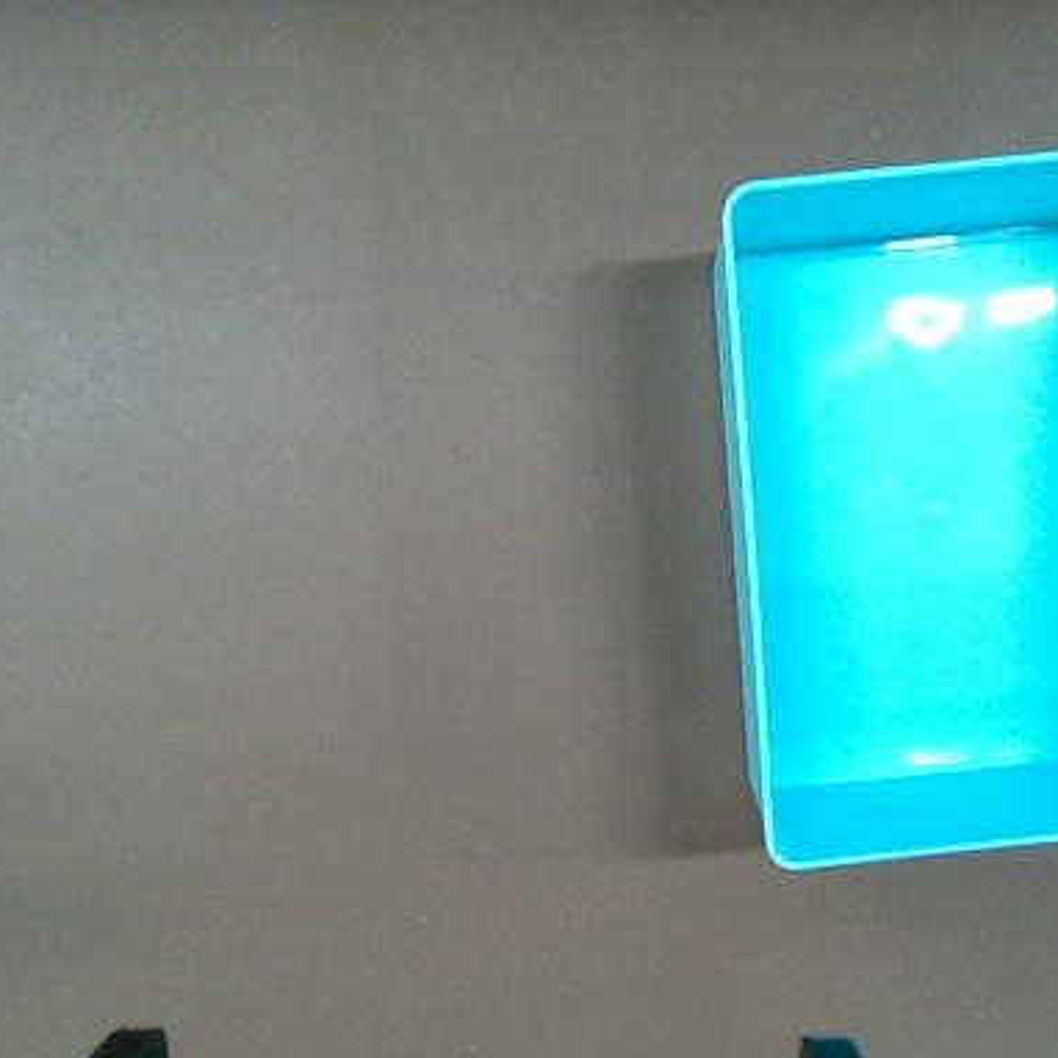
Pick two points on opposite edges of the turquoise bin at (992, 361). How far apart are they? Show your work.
Physical size ≈ 32.4 cm
Edges: (984, 157), (1031, 843)
Size in pixels = sqrt((1031 - 984)^2 + (843 - 157)^2) = 688 px
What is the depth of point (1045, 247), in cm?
57.3
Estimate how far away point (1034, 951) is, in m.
0.643
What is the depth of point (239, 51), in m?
0.552
